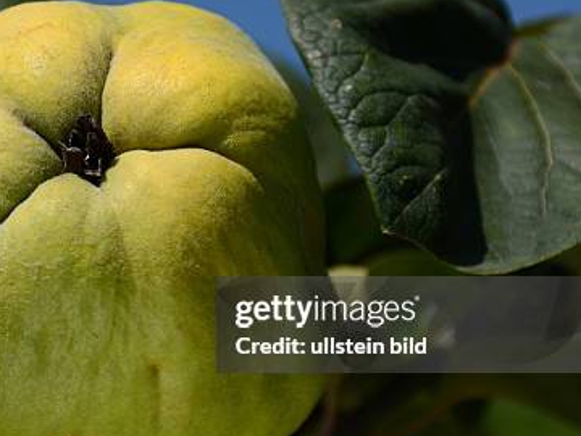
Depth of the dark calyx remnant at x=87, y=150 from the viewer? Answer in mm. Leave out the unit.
292
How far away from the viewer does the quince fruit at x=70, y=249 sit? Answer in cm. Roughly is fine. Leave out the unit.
28
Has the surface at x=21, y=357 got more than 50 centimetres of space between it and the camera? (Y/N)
N
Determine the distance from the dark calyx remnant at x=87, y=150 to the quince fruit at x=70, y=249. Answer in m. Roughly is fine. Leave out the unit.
0.02
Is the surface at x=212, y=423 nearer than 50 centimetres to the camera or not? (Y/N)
Y
